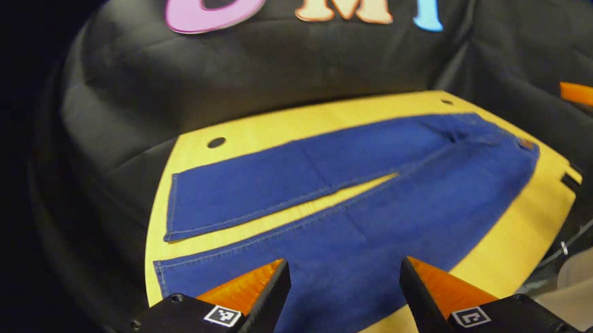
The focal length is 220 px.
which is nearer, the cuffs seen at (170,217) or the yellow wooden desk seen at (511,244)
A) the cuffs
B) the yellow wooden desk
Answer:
B
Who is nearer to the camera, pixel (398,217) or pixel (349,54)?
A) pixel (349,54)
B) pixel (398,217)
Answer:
B
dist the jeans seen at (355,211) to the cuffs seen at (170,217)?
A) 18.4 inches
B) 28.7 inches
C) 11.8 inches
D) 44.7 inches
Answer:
C
